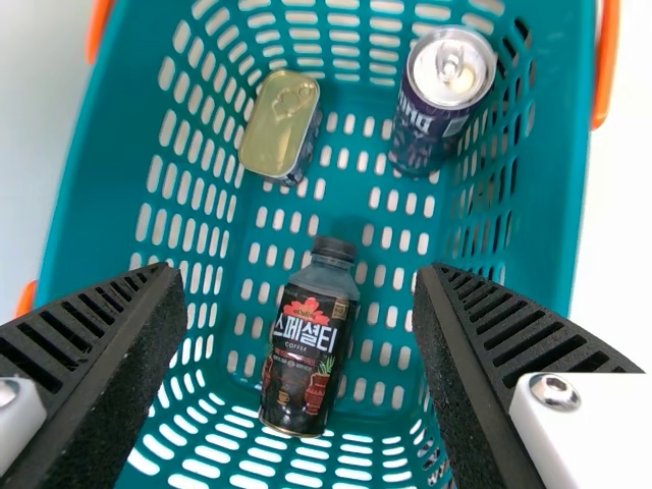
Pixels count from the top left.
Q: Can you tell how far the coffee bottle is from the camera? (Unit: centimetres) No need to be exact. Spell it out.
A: Thirty-two centimetres.
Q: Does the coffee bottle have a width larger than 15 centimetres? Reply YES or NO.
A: NO.
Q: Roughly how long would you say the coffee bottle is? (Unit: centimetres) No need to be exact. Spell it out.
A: Sixteen centimetres.
